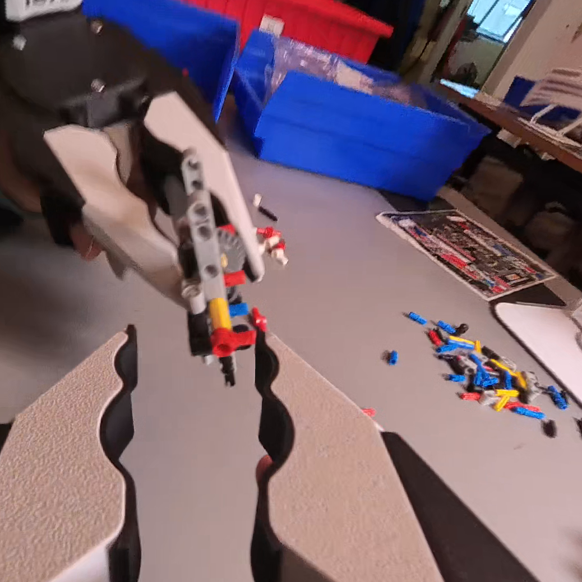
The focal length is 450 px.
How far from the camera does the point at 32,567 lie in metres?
0.053

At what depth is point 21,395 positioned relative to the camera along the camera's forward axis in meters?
0.201

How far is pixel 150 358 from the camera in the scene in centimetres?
25.9

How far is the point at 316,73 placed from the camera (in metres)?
0.741

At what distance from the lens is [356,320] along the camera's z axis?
38.8 cm

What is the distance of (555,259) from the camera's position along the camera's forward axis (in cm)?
194.5

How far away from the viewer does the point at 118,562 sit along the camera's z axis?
60 millimetres

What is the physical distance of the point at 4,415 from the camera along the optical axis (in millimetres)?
188

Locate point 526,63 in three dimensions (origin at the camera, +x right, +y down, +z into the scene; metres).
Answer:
(2.043, -1.961, 5.155)

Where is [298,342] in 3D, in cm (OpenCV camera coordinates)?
(0.3, 4.1, 33.3)

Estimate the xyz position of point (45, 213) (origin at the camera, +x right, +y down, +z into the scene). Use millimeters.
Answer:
(-119, -36, 209)

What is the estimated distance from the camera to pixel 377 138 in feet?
2.085
